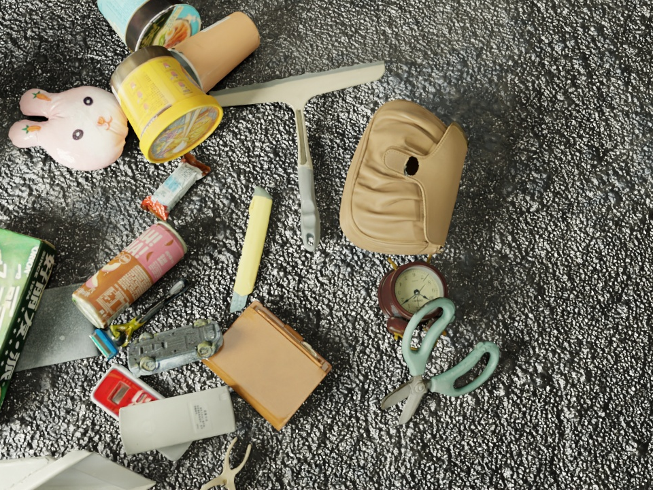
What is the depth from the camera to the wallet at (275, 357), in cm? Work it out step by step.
Edges: (228, 328), (306, 399)
Real size across the line of sight ≈ 13.2 cm
Size in pixels = √((306 - 228)² + (399 - 328)²) = 105 px
Focal length ≈ 620 px
Depth = focal length · real size / size in pixels = 620 · 13.2 / 105 = 77.9 cm
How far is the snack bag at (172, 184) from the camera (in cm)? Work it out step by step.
Edges: (198, 161), (152, 213)
Real size across the line of sight ≈ 9.4 cm
Size in pixels = √((198 - 152)² + (213 - 161)²) = 69 px
Depth = focal length · real size / size in pixels = 620 · 9.4 / 69 = 84.5 cm
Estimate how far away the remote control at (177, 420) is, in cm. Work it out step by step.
Edges: (119, 433), (232, 408)
Real size across the line of sight ≈ 13.8 cm
Size in pixels = √((232 - 119)² + (433 - 408)²) = 116 px
Depth = focal length · real size / size in pixels = 620 · 13.8 / 116 = 73.8 cm
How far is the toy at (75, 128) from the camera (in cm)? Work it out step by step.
Edges: (8, 130), (128, 130)
Real size across the line of sight ≈ 16.2 cm
Size in pixels = 128 - 8 = 120 px
Depth = focal length · real size / size in pixels = 620 · 16.2 / 120 = 83.7 cm
